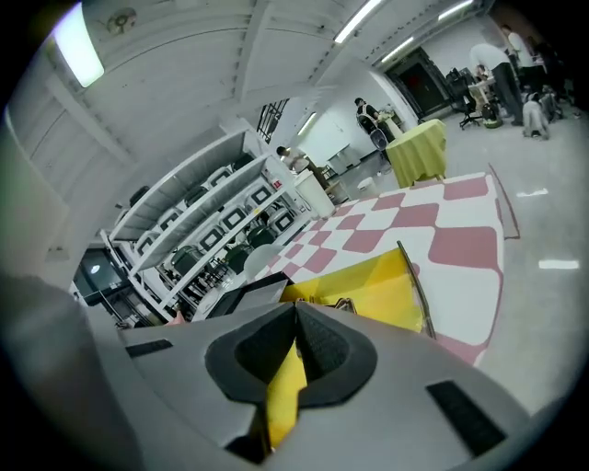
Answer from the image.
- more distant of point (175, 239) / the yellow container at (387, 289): point (175, 239)
